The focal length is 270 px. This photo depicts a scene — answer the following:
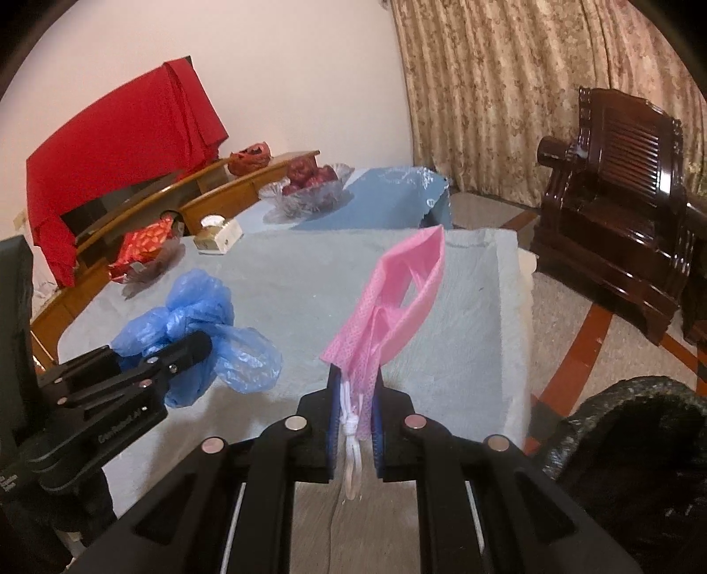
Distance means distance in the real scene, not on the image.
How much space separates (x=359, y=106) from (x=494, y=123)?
41.81 inches

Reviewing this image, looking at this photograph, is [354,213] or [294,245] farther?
[354,213]

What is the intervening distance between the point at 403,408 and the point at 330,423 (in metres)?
0.03

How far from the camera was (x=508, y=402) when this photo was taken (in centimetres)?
18.5

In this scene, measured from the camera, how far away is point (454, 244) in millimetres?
392

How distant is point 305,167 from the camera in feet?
2.05

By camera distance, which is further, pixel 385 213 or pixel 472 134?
pixel 472 134

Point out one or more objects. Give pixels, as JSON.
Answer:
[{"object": "black trash bag", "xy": [641, 446]}, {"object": "pink face mask", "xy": [398, 300]}]

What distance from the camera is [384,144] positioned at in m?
2.08

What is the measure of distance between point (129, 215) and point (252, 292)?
3.451ft

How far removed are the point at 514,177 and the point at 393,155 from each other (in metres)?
1.08

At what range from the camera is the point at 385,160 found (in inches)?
84.98

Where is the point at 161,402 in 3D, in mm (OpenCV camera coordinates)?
(-87, 46, 93)

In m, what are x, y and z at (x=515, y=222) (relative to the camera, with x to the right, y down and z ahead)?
(1.043, -0.504, 1.481)

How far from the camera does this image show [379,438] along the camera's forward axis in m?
0.07

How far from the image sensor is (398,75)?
1789 mm

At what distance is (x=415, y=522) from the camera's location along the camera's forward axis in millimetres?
146

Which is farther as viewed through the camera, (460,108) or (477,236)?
(460,108)
